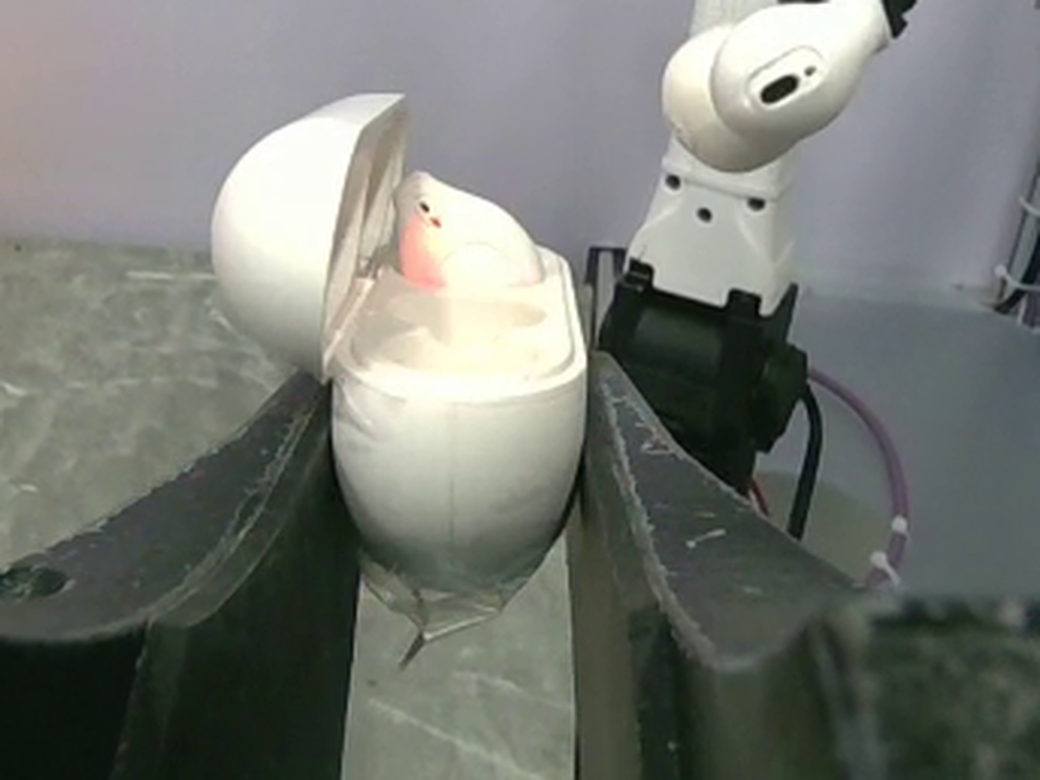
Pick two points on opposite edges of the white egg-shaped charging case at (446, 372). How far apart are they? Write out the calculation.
Real size: about 4.6 cm
Edge pixels: (302, 120), (546, 548)
Size in pixels = sqrt((546 - 302)^2 + (548 - 120)^2) = 493 px
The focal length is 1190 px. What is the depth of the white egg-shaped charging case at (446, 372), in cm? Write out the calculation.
Depth = focal length * real size / size in pixels = 1190 * 4.6 / 493 = 11.1 cm
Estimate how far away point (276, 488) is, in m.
0.097
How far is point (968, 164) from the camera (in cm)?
80.7
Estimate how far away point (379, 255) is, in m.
0.115
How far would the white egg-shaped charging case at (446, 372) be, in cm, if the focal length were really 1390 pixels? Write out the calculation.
Depth = focal length * real size / size in pixels = 1390 * 4.6 / 493 = 13.0 cm
